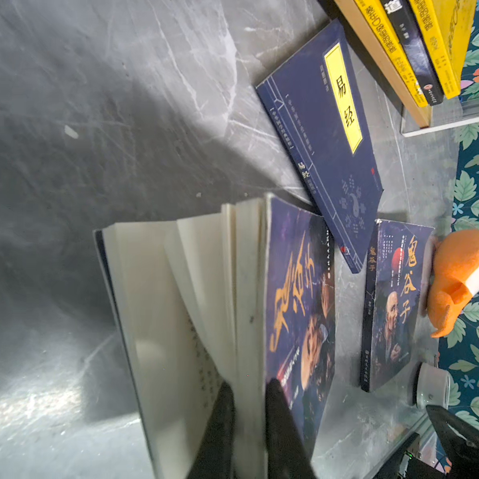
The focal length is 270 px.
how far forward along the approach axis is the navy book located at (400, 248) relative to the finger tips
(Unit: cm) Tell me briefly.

27.2 centimeters forward.

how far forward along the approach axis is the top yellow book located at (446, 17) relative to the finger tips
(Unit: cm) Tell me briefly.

24.9 centimeters forward.

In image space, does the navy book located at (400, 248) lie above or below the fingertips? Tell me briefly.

In the photo, the navy book located at (400, 248) is above the fingertips.

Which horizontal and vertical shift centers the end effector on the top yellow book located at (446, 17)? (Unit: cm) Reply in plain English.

18.6 centimeters to the right and 15.2 centimeters up, then it's aligned.

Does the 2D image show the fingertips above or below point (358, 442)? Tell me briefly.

The fingertips appear above point (358, 442) in the 2D image.

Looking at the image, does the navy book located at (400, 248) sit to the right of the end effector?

yep

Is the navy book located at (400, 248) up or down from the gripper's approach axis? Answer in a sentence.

In gripper coordinates, the vertical direction toward the navy book located at (400, 248) is down.

